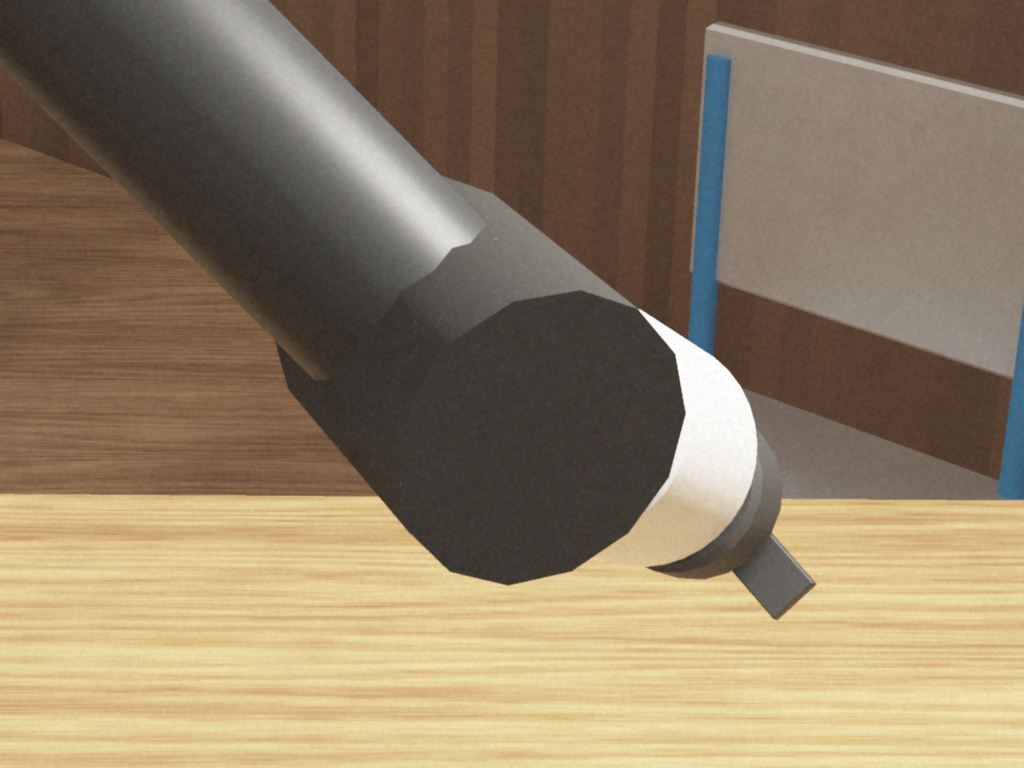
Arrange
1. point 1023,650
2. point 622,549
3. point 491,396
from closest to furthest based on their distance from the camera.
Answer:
point 491,396
point 622,549
point 1023,650

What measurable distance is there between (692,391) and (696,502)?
0.04 meters

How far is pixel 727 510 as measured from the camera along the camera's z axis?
665 mm

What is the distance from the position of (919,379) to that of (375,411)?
8.845ft

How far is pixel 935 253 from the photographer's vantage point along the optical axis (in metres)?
2.14

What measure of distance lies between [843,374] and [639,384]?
273.9 centimetres

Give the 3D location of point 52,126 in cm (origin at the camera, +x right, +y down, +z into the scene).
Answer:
(-89.1, -49.9, 429.6)

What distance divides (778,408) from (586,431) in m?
1.82

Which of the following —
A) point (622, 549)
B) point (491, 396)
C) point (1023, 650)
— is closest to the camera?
point (491, 396)

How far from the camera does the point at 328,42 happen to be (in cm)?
371.8

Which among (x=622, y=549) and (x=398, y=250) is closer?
(x=398, y=250)

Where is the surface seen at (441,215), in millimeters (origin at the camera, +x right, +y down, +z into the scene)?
(-17, -41, 533)

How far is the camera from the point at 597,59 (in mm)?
3346

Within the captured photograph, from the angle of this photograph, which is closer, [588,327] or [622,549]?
[588,327]

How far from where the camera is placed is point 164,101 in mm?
520

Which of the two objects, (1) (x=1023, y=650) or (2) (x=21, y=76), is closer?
(2) (x=21, y=76)

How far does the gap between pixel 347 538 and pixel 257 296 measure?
0.64 meters

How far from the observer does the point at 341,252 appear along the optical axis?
0.52 meters

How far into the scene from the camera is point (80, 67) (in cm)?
52.2

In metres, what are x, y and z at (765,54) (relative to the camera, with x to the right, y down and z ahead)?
(0.252, -0.327, 2.199)

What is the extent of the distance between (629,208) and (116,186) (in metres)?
1.22

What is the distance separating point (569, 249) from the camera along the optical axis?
350.6cm

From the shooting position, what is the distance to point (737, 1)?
10.317ft
